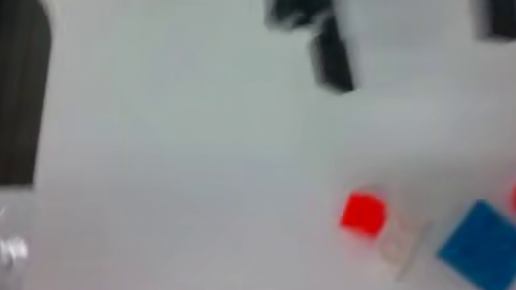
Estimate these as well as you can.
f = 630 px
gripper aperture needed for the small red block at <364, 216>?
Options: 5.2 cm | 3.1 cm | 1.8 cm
1.8 cm
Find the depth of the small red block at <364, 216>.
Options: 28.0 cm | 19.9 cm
28.0 cm
